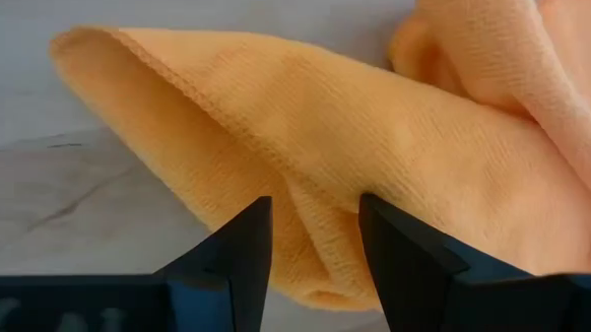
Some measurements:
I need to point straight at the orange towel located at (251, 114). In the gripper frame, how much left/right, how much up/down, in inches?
left: 0.8 inches, up: 1.2 inches

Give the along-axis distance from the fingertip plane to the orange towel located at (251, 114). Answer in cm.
around 0.7 centimeters

